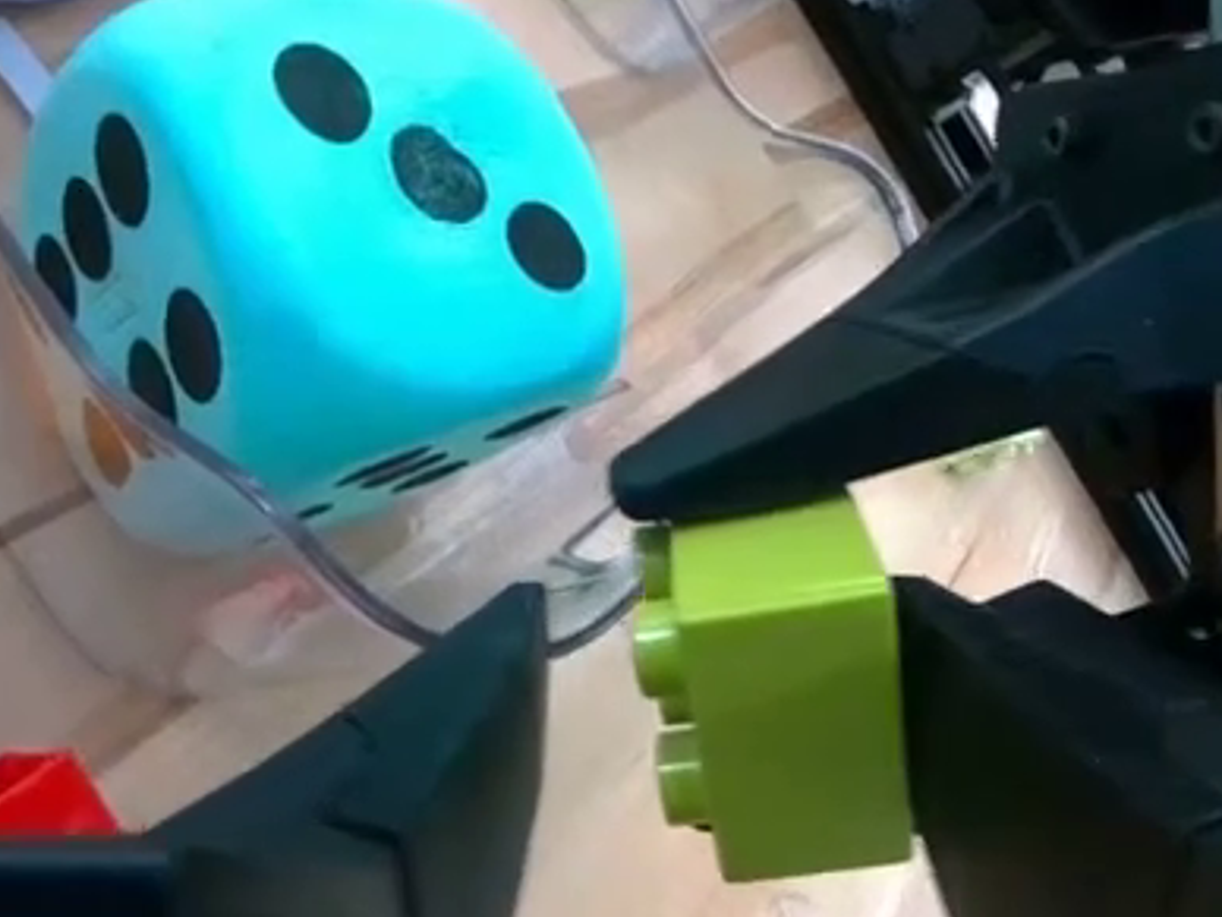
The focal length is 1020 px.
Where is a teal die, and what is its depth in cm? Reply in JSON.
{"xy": [322, 241], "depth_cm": 14.7}
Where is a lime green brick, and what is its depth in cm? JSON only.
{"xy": [763, 625], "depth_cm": 8.8}
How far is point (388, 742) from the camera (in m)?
0.069
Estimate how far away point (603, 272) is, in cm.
18.1
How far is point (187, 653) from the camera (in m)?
0.194
